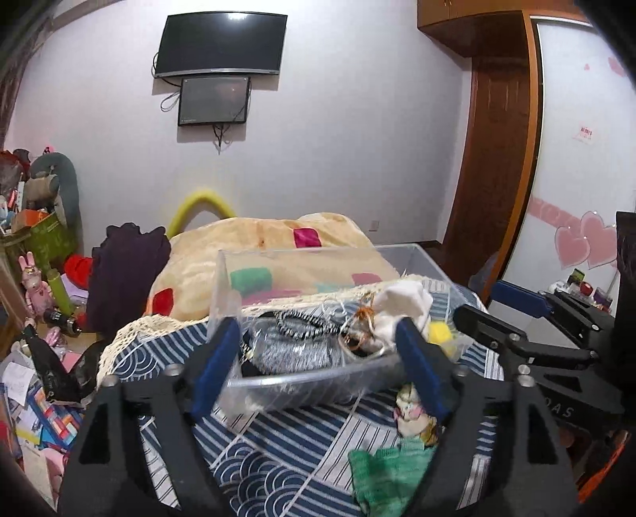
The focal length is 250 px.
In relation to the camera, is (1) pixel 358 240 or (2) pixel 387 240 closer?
(1) pixel 358 240

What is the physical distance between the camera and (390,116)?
150.1 centimetres

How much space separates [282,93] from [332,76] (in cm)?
35.5

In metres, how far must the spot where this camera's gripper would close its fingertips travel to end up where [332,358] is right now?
0.06

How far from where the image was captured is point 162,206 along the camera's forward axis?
4.082 feet

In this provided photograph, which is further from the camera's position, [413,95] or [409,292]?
[413,95]

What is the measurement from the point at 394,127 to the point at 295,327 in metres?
1.79

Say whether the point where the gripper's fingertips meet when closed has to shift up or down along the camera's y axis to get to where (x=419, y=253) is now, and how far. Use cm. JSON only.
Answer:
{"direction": "up", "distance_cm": 4.0}

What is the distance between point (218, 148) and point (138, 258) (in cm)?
91.4

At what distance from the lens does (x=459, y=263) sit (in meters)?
2.01

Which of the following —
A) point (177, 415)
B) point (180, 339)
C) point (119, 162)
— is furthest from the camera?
point (119, 162)

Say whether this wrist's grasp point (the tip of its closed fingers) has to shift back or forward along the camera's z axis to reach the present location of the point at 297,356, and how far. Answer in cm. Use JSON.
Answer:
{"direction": "forward", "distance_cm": 3.6}

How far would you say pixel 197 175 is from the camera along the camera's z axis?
1255mm

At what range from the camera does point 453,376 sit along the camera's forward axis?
70 mm

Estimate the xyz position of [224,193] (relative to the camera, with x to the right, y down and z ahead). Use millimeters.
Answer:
(-569, -386, 1371)

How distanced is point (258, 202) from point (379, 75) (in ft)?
4.02

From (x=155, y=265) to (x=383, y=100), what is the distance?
1679mm

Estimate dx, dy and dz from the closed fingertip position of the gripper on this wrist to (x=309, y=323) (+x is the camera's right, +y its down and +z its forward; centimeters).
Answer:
(-0.8, 2.0, 6.8)

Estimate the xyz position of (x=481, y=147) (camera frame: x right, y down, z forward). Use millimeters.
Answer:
(1405, -941, 1603)

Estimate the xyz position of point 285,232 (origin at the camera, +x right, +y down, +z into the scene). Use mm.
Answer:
(-103, -78, 760)

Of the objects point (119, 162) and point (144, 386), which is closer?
point (144, 386)

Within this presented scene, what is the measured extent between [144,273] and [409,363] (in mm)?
694

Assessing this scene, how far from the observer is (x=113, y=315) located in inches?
17.56

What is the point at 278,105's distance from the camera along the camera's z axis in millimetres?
1231

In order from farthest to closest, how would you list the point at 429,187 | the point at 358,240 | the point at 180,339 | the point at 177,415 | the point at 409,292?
1. the point at 429,187
2. the point at 358,240
3. the point at 180,339
4. the point at 409,292
5. the point at 177,415

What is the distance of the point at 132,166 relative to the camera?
3.442 feet

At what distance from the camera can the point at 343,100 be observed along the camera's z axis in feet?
4.40
